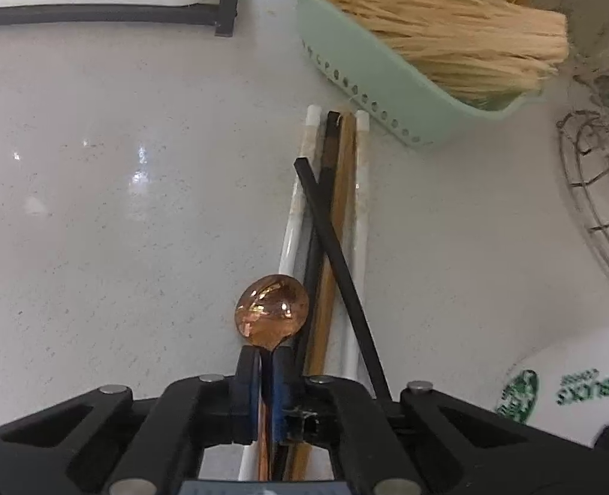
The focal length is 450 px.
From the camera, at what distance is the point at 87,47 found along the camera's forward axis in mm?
222

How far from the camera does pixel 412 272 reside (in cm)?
21.8

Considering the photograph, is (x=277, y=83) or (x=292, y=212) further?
(x=277, y=83)

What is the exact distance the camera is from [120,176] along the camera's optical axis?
198 mm

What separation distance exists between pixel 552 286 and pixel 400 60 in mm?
160

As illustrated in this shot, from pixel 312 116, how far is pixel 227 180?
0.202 ft

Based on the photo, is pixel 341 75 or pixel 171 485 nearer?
pixel 171 485

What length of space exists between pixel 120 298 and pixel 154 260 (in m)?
0.023

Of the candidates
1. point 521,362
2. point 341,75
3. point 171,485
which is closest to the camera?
point 171,485

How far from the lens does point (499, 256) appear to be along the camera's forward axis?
237mm

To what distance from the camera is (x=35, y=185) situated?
0.606 ft

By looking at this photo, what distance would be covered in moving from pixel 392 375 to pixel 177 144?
0.490ft

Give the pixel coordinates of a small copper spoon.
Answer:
(272, 311)

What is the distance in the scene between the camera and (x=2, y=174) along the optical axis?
7.15 inches

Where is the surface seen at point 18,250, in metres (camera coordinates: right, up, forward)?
(-0.126, -0.001, 0.171)

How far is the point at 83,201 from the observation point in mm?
188

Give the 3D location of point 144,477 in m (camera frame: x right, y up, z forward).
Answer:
(-0.024, -0.035, 0.059)

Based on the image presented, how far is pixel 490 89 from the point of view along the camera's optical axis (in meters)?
0.209
